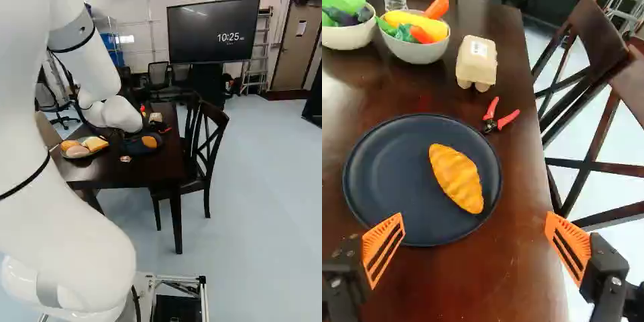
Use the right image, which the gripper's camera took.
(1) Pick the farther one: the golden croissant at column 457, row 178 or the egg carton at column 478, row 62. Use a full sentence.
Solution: Measured from the camera, the farther of the golden croissant at column 457, row 178 and the egg carton at column 478, row 62 is the egg carton.
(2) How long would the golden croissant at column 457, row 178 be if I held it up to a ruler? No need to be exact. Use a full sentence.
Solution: Taking its longest dimension, the golden croissant at column 457, row 178 measures about 12 cm.
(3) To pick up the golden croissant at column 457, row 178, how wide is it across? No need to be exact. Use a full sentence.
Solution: The width across the golden croissant at column 457, row 178 works out to 7 cm.
